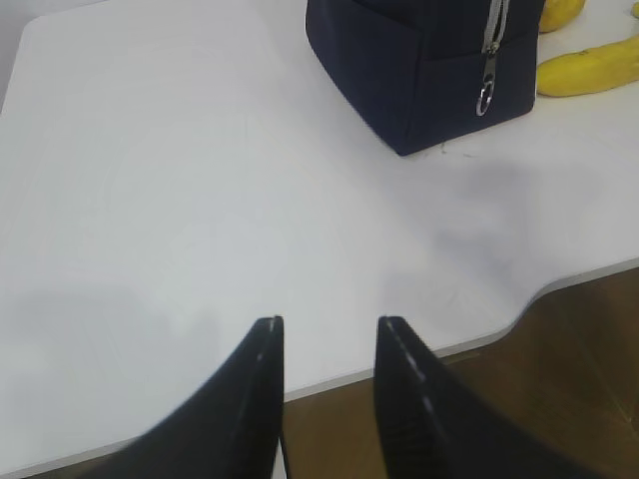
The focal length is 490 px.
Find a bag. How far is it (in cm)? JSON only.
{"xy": [424, 65], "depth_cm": 35.2}
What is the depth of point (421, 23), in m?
0.330
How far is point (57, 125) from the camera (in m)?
0.505
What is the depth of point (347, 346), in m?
0.330
